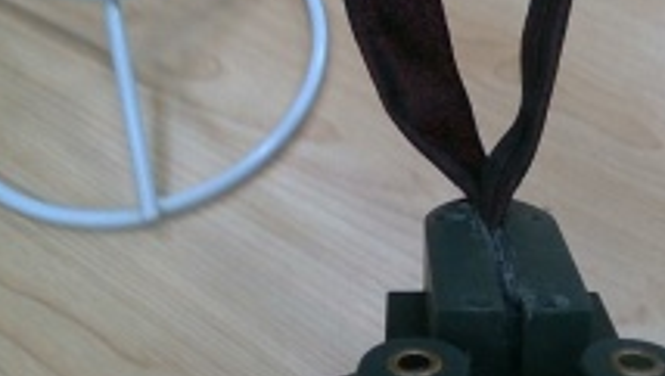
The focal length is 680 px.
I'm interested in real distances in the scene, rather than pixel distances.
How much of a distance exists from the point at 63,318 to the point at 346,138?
0.105 metres

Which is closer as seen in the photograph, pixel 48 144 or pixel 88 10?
pixel 48 144

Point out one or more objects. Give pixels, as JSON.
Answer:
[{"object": "dark maroon fabric band", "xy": [408, 26]}]

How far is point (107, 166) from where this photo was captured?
9.42 inches

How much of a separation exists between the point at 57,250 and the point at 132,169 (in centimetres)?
3.4

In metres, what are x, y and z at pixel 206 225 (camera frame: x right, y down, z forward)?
(-0.039, 0.012, 0.226)

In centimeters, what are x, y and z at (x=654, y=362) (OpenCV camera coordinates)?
(3.6, 1.9, 7.0)

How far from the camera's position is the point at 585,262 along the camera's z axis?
206 mm

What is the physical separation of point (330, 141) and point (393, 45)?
0.439ft

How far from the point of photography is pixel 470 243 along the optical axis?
0.321 feet

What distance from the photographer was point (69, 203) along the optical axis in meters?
0.235

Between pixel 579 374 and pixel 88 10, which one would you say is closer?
pixel 579 374

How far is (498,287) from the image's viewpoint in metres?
0.085

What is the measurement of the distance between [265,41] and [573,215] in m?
0.126

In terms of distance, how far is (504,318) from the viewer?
80 millimetres

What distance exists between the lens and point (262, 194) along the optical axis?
0.750 feet

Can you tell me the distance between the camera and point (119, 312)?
217 millimetres

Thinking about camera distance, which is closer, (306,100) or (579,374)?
(579,374)
